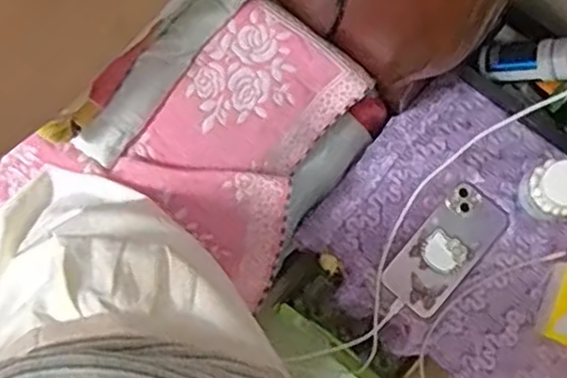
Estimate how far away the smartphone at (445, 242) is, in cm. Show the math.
Opposite edges: (489, 197), (401, 301)
Real size parallel to the image plane ≈ 16.5 cm
Apparent size = √((489 - 401)² + (301 - 197)²) = 136 px
Focal length ≈ 690 px
Depth = focal length × real size / apparent size = 690 × 16.5 / 136 = 83.7 cm
